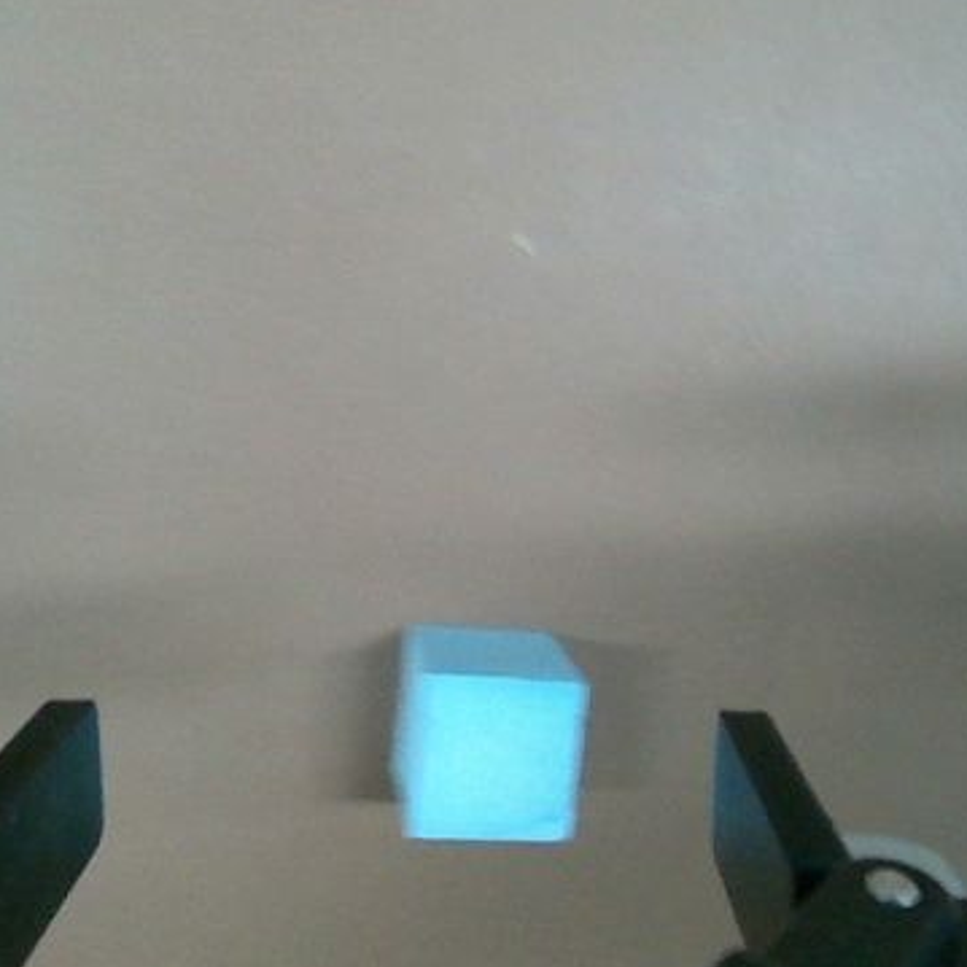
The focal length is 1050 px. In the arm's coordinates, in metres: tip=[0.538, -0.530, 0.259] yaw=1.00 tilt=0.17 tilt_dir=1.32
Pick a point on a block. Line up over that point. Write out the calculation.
Block: at (494, 731)
Going straight down, the gripper lands at: (350, 514)
Gap right in the picture ≈ 0.046 m
Gap up in the picture ≈ -0.068 m
Picture right, in the arm's axes = (cos(yaw), sin(yaw)) = (cos(1.00), sin(1.00)) = (0.540, 0.841)
Picture up, in the arm's axes = (-sin(yaw), cos(yaw)) = (-0.841, 0.540)
Move = gap right × picture right + gap up × picture up = 0.046 × (0.540, 0.841) + (-0.068) × (-0.841, 0.540) = (0.082, 0.002) m
Target = tip + move = (0.538, -0.530) + (0.082, 0.002) = (0.620, -0.528) m
Length of the move = √(0.082² + 0.002²) = 0.082 m
Lined up already (within 0.02 m)? 0.082 ≥ 0.02, so no
